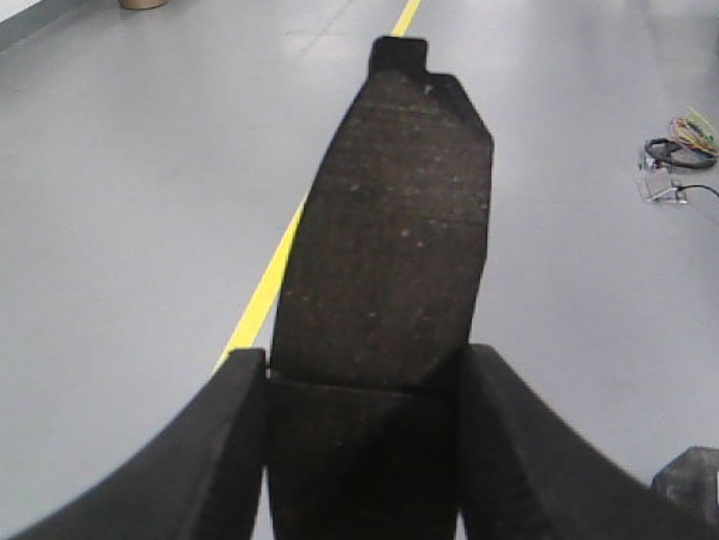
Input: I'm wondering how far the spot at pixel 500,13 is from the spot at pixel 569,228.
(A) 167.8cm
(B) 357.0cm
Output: (A)
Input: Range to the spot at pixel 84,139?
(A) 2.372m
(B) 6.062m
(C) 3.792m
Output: (A)
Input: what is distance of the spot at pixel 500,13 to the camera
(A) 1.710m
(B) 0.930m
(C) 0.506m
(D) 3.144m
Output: (D)
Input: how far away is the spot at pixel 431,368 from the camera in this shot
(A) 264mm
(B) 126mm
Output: (B)
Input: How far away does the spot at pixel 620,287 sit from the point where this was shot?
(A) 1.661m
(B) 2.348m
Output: (A)
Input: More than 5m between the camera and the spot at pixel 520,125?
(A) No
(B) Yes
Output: (A)
